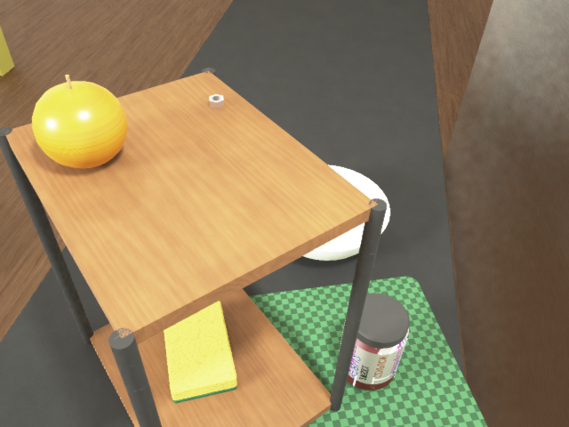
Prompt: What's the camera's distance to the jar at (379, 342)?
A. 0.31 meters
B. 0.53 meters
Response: B. 0.53 meters

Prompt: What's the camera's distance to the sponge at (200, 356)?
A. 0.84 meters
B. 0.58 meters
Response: B. 0.58 meters

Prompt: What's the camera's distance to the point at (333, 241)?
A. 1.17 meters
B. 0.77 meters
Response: B. 0.77 meters

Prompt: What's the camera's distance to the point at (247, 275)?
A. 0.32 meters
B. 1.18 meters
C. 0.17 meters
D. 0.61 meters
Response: A. 0.32 meters

